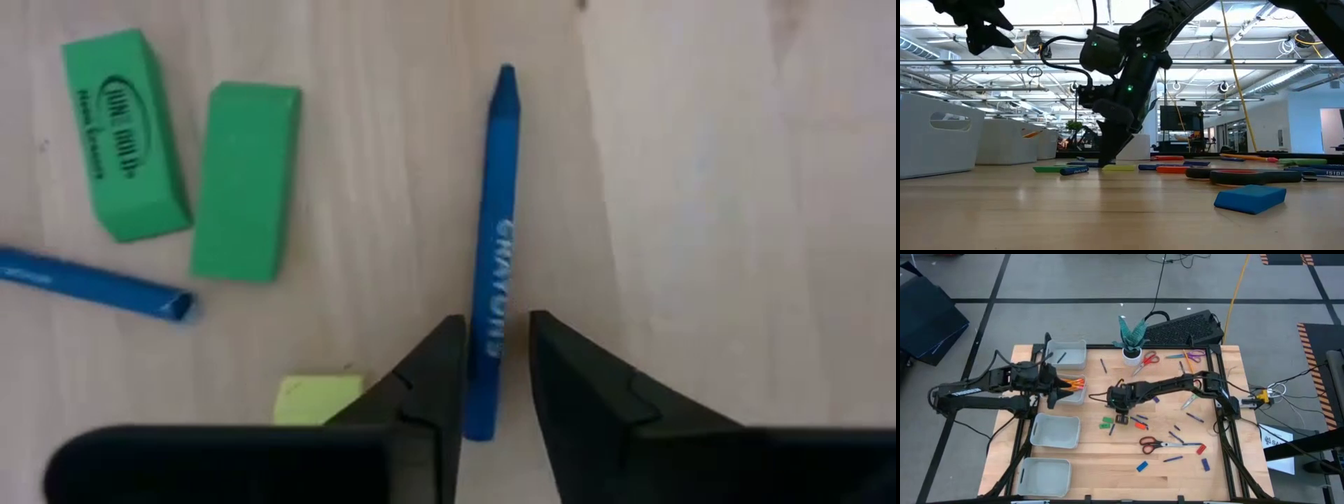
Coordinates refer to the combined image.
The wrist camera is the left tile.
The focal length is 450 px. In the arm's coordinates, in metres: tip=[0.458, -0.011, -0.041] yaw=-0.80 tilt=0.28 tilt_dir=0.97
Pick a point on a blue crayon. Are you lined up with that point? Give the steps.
Blue crayon: pixel (489, 252)
Going straight down, the gripper lands at: (493, 331)
Offset right in the picture ≈ -0.002 m
Offset up in the picture ≈ 0.020 m
Picture right, in the arm's axes = (cos(yaw), sin(yaw)) = (cos(-0.80), sin(-0.80)) = (0.697, -0.717)
Picture up, in the arm's axes = (-sin(yaw), cos(yaw)) = (0.717, 0.697)
Move = offset right × picture right + offset up × picture up = -0.002 × (0.697, -0.717) + 0.020 × (0.717, 0.697) = (0.013, 0.015) m
Target = tip + move = (0.458, -0.011) + (0.013, 0.015) = (0.471, 0.004) m
Length of the move = √(0.013² + 0.015²) = 0.01985 m
Lined up (within 0.02 m)? 0.01985 < 0.02, so yes
